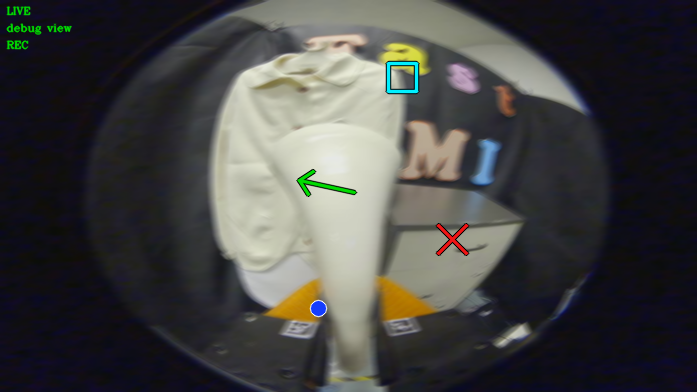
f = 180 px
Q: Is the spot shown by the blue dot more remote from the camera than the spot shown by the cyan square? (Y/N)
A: N.
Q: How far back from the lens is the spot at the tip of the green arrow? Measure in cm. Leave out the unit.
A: 10.4
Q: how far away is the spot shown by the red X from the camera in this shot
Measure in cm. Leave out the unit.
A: 36.8
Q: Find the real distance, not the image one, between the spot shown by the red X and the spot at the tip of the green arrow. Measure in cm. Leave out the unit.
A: 39.8
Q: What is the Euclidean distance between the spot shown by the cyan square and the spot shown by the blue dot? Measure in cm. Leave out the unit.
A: 85.4
